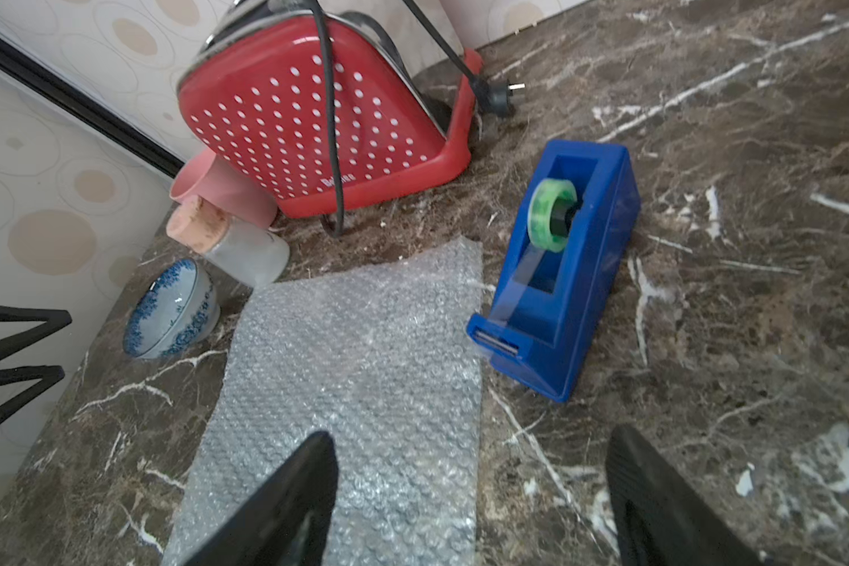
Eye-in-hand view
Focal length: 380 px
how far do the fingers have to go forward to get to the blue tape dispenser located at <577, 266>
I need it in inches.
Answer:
Approximately 5.2 in.
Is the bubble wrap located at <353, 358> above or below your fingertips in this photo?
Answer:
The bubble wrap located at <353, 358> appears above the fingertips in the photo.
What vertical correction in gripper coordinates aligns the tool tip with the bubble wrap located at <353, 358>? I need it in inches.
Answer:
Go 6.5 in down.
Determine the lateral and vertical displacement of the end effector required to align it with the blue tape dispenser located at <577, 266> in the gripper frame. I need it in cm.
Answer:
Move 6.2 cm right and 3.2 cm down.
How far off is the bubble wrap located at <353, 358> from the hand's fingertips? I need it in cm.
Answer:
roughly 28.2 cm
